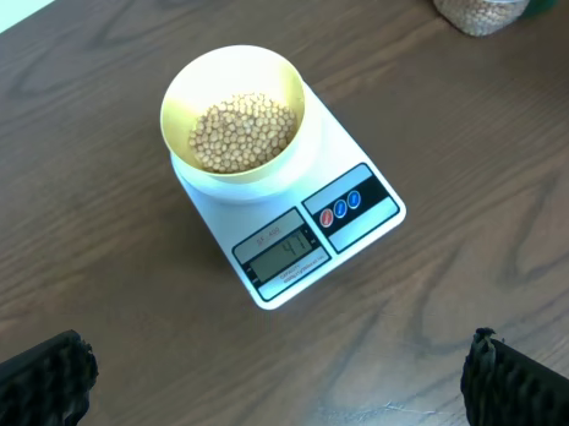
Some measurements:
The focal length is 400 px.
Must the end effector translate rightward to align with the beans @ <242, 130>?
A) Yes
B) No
B)
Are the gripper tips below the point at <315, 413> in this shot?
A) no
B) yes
A)
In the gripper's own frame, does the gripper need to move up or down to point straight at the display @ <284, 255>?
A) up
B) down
B)
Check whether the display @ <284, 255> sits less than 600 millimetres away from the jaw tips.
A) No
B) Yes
B)
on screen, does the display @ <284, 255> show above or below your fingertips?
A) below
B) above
B)
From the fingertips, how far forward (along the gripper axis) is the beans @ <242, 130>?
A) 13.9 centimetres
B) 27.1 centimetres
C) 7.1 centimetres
B)
